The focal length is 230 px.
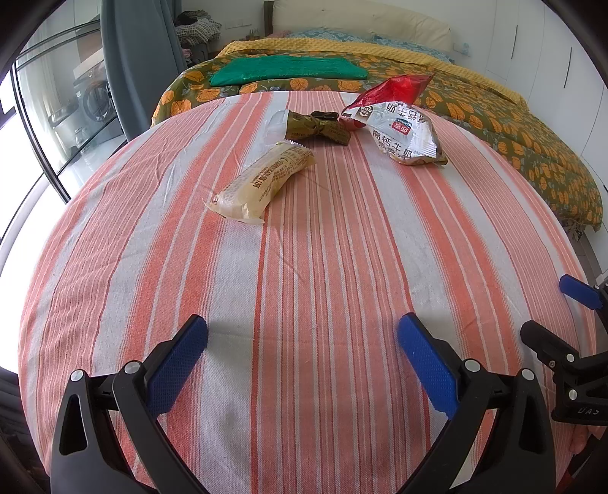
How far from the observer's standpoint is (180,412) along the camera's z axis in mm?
83

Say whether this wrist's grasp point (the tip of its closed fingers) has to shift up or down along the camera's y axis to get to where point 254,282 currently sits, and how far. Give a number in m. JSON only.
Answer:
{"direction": "up", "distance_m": 0.020}

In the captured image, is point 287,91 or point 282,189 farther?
point 287,91

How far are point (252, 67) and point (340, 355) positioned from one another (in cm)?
58.8

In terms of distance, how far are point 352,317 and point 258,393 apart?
0.197 feet

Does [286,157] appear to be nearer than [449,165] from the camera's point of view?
Yes

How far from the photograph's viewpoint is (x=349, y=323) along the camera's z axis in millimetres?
113

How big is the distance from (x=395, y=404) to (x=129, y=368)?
0.376 ft

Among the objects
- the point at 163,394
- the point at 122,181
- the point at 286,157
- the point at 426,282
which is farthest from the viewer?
the point at 122,181

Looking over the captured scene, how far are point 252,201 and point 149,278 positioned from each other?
0.272 ft

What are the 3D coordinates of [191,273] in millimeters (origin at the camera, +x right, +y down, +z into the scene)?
(-67, 11, 129)

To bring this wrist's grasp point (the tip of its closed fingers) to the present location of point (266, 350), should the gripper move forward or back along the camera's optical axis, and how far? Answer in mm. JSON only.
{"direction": "back", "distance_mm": 26}

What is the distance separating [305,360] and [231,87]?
0.481 meters

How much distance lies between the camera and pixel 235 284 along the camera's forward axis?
0.125 metres

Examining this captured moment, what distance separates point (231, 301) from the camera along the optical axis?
0.119 m

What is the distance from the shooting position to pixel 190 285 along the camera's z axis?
124mm

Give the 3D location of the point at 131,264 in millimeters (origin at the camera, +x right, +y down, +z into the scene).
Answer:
(-120, 7, 131)

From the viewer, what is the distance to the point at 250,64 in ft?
1.402

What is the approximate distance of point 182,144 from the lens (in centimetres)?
22.5

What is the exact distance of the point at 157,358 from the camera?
0.229 ft

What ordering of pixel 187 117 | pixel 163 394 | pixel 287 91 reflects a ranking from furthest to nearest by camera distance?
pixel 287 91, pixel 187 117, pixel 163 394

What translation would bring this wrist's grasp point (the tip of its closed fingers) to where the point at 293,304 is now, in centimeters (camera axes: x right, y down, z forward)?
(-0.5, -0.9, -1.2)

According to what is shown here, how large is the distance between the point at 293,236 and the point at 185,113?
1.056 feet

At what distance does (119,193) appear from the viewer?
178 millimetres

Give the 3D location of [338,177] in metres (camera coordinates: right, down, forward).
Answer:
(0.028, -0.062, 0.179)

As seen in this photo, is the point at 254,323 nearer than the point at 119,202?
Yes

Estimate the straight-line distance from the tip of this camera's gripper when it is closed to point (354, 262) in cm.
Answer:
4.3
